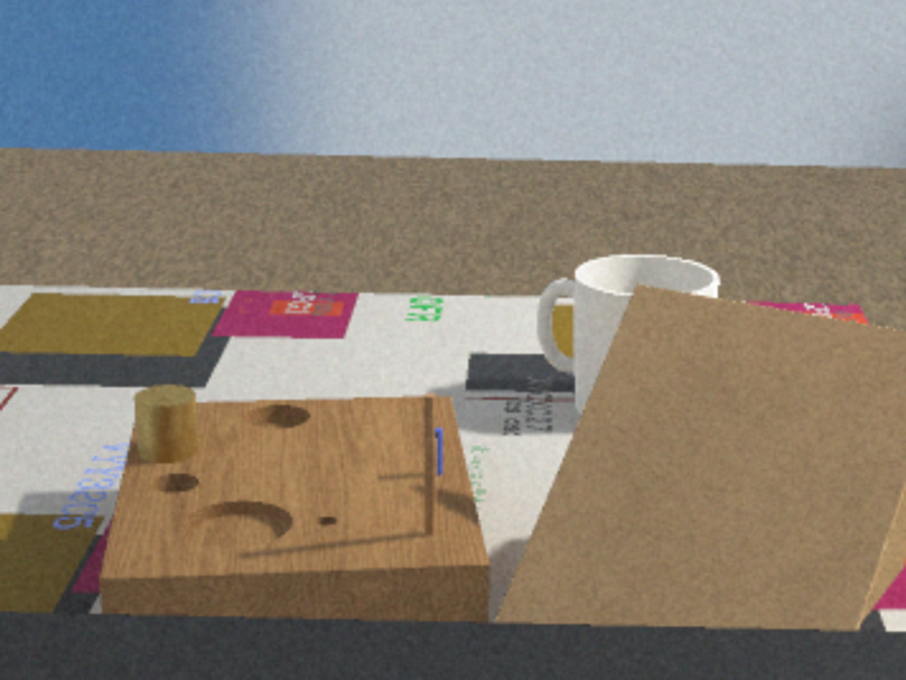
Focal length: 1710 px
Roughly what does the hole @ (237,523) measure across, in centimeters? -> Roughly 5.1 centimeters
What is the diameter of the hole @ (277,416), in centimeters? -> Roughly 3.5 centimeters
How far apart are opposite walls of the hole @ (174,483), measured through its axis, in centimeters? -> Roughly 2.4 centimeters
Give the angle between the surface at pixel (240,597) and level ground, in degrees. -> Roughly 90 degrees
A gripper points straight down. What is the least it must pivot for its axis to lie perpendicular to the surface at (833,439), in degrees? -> Roughly 41 degrees
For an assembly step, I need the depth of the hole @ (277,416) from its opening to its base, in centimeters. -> Roughly 1.1 centimeters
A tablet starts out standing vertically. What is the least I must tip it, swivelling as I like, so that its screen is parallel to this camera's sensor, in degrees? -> Roughly 19 degrees
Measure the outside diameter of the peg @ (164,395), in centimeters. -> Roughly 3.1 centimeters
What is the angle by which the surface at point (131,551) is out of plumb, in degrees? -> Roughly 90 degrees
